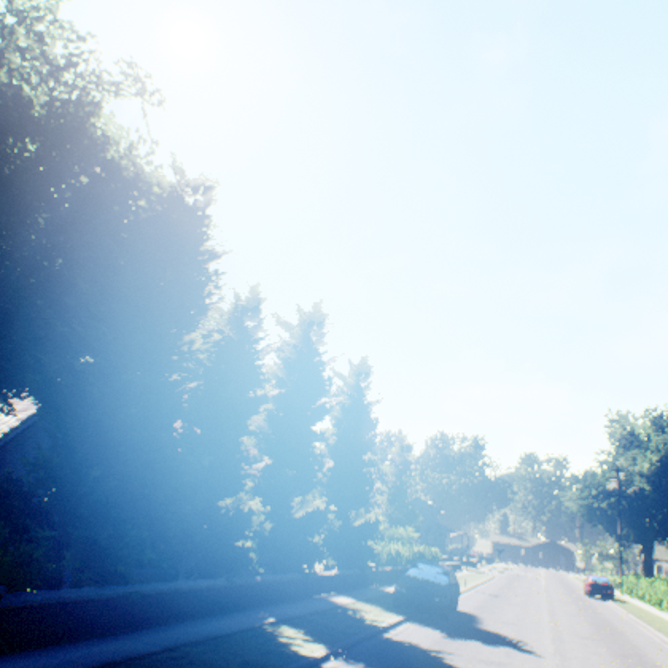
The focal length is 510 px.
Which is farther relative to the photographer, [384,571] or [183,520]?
[384,571]

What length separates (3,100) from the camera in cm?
1227

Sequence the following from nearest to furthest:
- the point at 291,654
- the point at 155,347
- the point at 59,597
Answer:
the point at 59,597 → the point at 291,654 → the point at 155,347

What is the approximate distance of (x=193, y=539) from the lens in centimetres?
1300

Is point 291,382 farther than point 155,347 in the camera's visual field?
Yes

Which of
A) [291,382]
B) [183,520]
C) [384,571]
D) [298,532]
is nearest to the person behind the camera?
[183,520]

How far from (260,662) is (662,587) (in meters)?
35.9

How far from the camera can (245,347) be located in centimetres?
1571

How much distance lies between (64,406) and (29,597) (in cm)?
371

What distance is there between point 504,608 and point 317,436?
13.1 metres

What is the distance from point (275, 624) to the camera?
12114mm

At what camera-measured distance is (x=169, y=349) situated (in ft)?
39.1

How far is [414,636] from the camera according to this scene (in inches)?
530

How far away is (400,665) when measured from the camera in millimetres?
10282

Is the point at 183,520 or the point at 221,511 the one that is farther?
the point at 221,511

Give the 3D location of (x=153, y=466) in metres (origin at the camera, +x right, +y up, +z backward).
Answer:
(-3.61, -2.71, -10.44)

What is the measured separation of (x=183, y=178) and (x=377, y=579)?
798 inches

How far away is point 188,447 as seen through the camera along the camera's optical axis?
46.2 feet

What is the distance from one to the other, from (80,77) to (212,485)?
10750mm

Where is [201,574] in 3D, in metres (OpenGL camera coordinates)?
(-3.39, -6.27, -13.25)

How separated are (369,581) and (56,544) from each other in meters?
16.6

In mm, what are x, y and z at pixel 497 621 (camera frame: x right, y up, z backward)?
(6104, -10736, -18477)

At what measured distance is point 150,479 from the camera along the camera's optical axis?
35.0 feet
